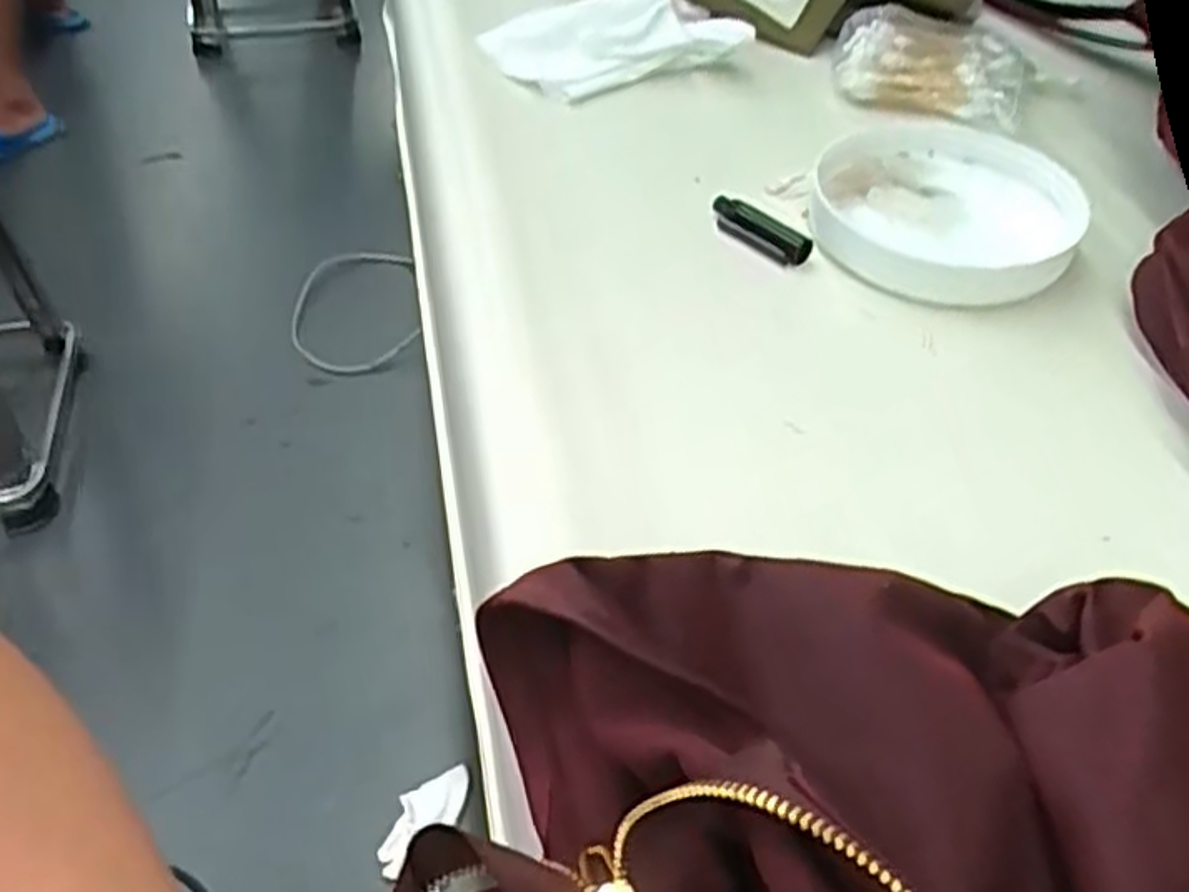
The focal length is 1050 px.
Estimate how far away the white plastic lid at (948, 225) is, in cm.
44.9
